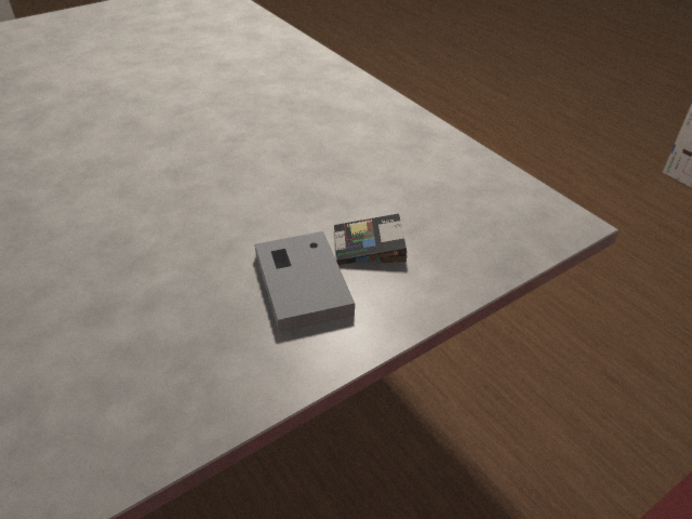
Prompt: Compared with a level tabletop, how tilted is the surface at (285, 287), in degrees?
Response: approx. 0 deg

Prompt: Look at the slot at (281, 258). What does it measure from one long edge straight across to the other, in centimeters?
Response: approx. 2.2 cm

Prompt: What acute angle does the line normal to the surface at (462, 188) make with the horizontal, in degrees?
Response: approx. 90 deg

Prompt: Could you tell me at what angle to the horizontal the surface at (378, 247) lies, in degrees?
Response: approx. 10 deg

